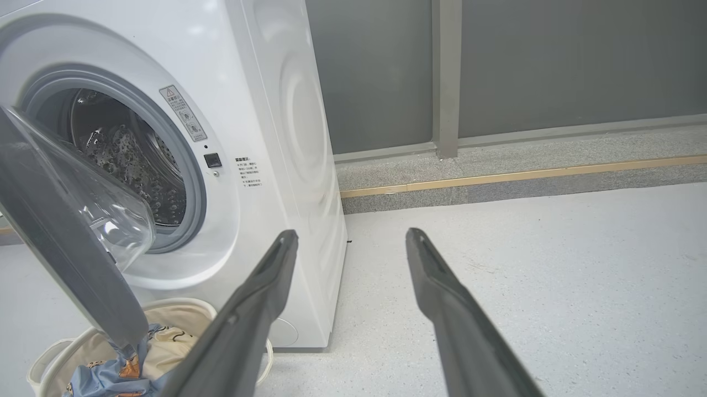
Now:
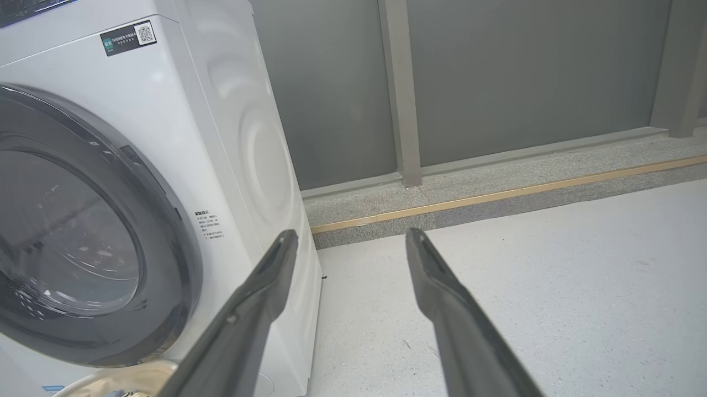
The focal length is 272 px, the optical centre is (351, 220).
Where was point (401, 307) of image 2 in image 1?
hidden
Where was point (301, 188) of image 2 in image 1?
[334, 152]
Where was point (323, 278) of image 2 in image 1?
[349, 242]
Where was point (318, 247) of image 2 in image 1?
[345, 212]
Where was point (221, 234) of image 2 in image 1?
[259, 182]
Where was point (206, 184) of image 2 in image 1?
[248, 129]
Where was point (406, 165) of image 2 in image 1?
[442, 135]
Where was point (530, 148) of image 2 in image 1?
[580, 126]
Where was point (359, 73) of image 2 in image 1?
[402, 31]
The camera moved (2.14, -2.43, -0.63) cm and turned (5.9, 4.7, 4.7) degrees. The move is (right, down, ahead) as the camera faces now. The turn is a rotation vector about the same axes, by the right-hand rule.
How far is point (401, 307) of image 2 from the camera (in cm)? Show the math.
Same point in image 1: hidden, so can't triangulate
Estimated depth ≈ 84.6 cm
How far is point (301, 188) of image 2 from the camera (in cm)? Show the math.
Same point in image 1: (334, 152)
Lens distortion: small
Corrected for the turn = (334, 152) rotated by (-5.9, -4.7, -4.7) degrees = (308, 183)
Parallax in x = 308 − 301 = 7 px, too small to triangulate
Estimated depth ≈ 149.7 cm
